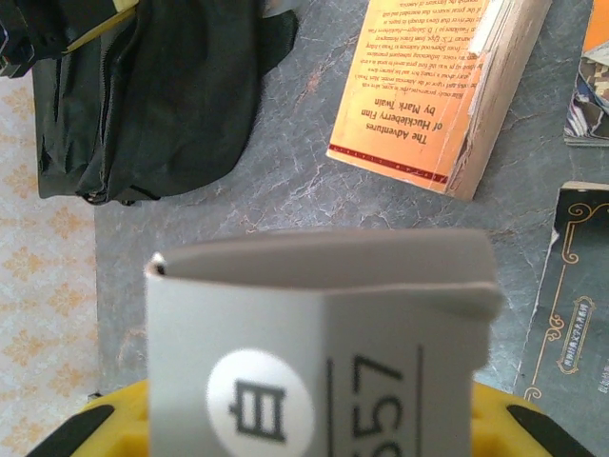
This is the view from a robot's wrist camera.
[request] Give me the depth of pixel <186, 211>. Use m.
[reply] approx. 0.444m
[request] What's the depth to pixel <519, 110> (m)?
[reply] approx. 0.204m
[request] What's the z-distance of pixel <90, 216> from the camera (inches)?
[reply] approx. 28.2in
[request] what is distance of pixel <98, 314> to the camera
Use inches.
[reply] approx. 25.6in
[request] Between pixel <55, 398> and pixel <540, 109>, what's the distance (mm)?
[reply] approx. 814mm
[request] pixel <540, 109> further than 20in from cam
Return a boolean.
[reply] false
